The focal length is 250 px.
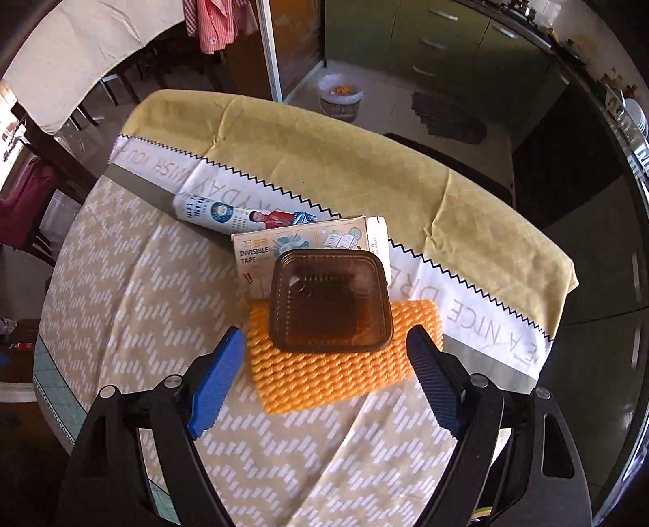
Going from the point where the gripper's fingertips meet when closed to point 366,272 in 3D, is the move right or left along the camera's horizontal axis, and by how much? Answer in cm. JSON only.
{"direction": "right", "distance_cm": 2.7}

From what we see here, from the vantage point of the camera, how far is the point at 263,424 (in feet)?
0.566

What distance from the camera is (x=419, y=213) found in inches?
8.32

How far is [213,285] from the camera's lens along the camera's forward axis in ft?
0.661

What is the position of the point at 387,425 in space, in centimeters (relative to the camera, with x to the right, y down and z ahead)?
(5.4, 13.0, 17.3)

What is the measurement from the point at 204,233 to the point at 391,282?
17.3cm

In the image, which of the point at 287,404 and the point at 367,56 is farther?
the point at 367,56

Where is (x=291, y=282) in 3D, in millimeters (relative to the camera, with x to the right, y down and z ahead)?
(-20, 10, 159)

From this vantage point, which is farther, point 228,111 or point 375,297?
point 228,111

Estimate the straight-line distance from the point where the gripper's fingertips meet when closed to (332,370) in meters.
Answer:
0.042

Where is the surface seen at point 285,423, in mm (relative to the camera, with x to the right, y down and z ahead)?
(-30, 126, 173)

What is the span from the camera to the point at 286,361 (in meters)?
0.155

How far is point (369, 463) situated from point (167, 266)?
25.5 centimetres

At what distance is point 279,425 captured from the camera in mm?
173

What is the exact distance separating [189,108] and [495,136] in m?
1.705

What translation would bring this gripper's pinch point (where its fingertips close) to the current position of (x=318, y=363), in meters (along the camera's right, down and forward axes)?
(-0.004, 0.026, 0.027)

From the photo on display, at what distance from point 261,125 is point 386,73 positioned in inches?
60.21

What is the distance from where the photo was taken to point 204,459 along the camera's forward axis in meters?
0.160

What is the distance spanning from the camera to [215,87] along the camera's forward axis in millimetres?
1111

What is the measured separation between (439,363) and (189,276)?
206 millimetres

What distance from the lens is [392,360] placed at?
160 millimetres

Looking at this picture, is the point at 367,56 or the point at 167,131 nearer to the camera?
the point at 167,131

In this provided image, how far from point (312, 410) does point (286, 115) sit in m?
0.276

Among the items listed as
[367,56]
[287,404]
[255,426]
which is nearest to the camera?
[287,404]

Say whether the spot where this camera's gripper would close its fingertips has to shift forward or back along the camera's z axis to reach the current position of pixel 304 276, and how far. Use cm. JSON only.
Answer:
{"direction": "forward", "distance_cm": 3.1}

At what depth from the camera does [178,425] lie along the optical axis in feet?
0.171

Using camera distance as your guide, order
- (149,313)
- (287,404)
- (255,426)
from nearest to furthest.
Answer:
(287,404) < (255,426) < (149,313)
